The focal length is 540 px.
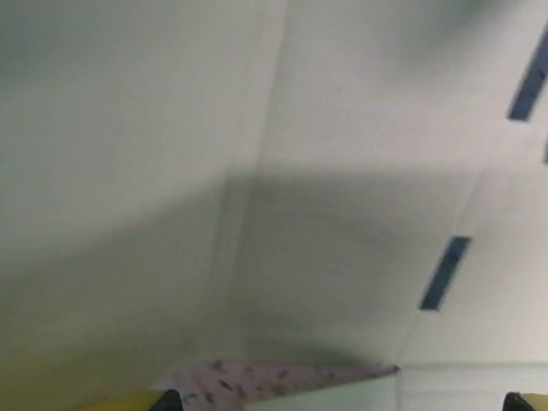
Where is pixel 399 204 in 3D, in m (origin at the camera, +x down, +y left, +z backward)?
(0.000, -0.027, -0.114)

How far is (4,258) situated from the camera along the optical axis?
10.5cm

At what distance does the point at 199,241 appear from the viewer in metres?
0.11

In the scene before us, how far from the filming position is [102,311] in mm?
107

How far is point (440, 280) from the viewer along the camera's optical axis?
120 mm

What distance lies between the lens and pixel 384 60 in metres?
0.11

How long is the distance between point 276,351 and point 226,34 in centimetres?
6.6

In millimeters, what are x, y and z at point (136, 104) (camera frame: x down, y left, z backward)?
(-19, 26, -105)

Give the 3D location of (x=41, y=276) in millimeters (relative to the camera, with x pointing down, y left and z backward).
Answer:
(13, 43, -105)

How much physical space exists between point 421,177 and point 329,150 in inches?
0.84

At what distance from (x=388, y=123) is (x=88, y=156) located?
59 millimetres

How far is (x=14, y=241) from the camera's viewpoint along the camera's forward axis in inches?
4.14

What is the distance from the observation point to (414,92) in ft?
0.36

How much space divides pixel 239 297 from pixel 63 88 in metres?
0.05

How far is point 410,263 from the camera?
11.8 cm

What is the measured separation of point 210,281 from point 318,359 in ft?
0.10

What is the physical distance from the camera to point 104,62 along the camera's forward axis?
104mm
